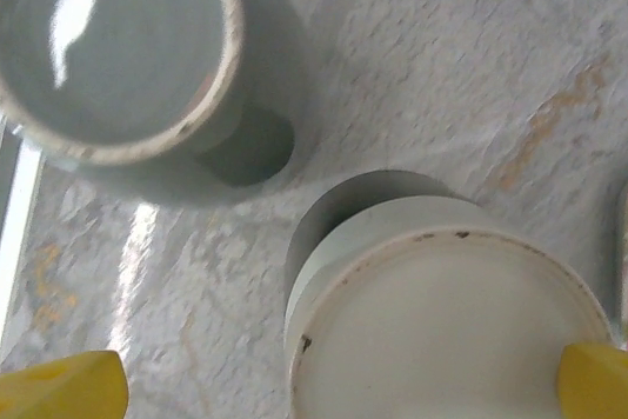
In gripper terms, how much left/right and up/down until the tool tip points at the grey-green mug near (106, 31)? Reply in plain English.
Move 1.8 inches to the left and 2.5 inches up.
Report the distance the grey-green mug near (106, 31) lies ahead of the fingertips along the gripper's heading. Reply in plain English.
I'd say 1.0 inches.
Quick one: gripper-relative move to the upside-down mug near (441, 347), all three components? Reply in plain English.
The upside-down mug near (441, 347) is 0.8 inches to the right, 0.2 inches up and 0.0 inches back.
